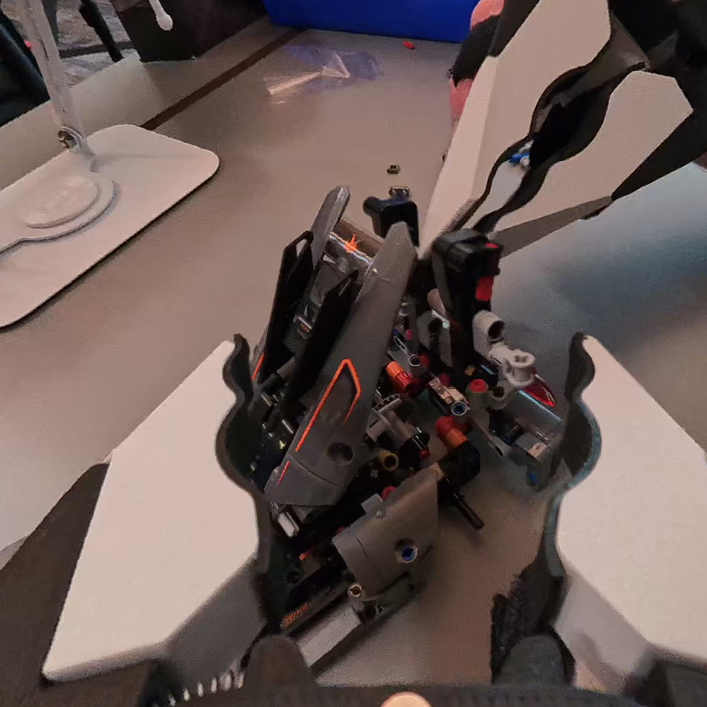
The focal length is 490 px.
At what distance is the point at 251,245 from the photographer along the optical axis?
0.373 m

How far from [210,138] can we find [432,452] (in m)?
0.391

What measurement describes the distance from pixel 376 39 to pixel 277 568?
555mm

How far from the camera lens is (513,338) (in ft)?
0.892

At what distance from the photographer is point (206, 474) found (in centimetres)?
8.7

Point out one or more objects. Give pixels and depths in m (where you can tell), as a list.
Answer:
- grey tabletop (13, 420): 0.313 m
- white book stand (45, 217): 0.425 m
- black lego subassembly (464, 281): 0.147 m
- partly built lego model (363, 439)

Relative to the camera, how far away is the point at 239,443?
0.103m

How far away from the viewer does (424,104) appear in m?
0.449

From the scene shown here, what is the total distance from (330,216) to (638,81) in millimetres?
111

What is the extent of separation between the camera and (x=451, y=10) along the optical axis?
0.485 m

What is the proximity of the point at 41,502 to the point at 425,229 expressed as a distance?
24.4cm

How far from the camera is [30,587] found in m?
0.070

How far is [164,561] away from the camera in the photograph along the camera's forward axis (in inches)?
2.83

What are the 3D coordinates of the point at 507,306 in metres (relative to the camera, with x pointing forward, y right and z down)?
(0.287, 0.093, -0.028)

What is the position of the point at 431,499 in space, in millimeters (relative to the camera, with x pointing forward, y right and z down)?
(178, 30, 55)
